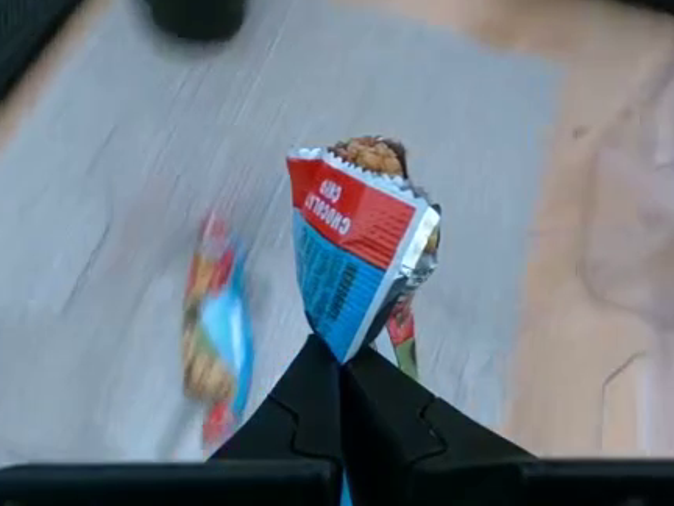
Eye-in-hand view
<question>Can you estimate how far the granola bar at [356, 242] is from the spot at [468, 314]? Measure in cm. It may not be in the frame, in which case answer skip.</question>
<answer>25.7cm</answer>
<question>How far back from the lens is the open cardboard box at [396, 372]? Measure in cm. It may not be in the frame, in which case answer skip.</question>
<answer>skip</answer>
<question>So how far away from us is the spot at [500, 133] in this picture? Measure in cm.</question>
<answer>40.2cm</answer>
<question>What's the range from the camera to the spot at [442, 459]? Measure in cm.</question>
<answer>5.8cm</answer>
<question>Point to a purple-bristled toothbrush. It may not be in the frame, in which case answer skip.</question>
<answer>skip</answer>
